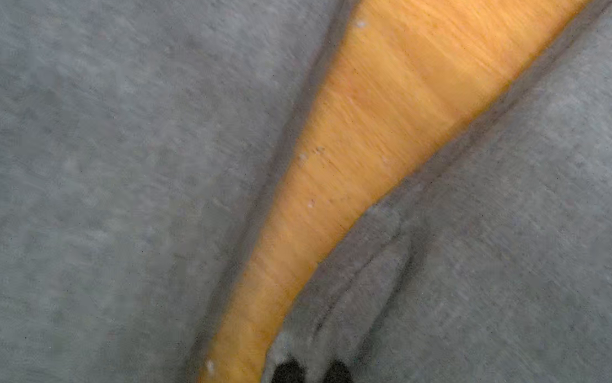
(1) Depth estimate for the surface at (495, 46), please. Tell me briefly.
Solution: Somewhere near 15.8 cm.
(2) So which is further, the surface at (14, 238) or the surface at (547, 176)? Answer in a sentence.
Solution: The surface at (547, 176) is further away.
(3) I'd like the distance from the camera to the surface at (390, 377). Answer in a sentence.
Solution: That's 10.1 cm.
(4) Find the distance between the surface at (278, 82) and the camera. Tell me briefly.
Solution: Roughly 10.5 cm from the viewpoint.
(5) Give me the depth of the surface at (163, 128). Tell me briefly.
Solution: 9.0 cm.
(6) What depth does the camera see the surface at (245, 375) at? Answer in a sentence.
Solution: The depth is 10.9 cm.
